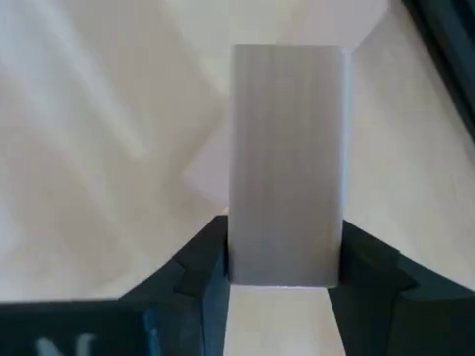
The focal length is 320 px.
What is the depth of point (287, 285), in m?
0.089
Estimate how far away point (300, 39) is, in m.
0.162
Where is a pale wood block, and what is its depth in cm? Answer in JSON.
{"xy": [286, 148], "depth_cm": 8.6}
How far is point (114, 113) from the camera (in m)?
0.176
